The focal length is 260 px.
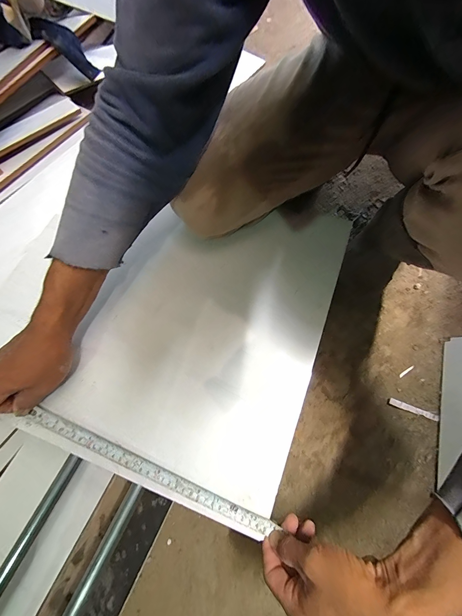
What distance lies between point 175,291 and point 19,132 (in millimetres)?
427

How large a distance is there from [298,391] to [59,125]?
2.140ft

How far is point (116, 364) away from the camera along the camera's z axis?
0.384 meters

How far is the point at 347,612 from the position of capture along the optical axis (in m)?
0.236

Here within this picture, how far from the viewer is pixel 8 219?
46.9 cm

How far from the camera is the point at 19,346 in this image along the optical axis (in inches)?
11.89

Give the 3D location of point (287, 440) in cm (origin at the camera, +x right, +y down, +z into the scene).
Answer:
(7.6, 17.7, 35.4)

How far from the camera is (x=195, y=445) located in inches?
13.48

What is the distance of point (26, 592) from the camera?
35.7 centimetres

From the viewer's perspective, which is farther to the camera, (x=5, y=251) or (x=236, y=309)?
(x=5, y=251)

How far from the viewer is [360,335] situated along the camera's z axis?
52.7 cm

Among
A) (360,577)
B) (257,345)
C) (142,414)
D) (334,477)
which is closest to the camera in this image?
(360,577)

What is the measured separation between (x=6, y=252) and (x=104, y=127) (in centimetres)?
35.0

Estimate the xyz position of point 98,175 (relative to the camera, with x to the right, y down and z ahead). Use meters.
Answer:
(-0.137, -0.138, 0.275)

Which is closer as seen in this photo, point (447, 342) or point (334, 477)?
point (334, 477)

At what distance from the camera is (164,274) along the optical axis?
17.16 inches

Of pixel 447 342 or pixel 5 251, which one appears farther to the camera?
pixel 447 342

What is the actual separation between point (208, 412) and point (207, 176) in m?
0.308

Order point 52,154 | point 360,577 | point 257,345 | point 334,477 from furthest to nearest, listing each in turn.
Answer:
point 52,154 > point 334,477 > point 257,345 > point 360,577

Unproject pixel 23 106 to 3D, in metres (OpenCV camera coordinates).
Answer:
(-0.409, -0.395, 0.520)

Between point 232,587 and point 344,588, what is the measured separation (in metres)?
0.250

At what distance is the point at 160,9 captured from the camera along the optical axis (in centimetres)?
18.9

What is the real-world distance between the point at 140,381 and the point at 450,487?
0.373 meters
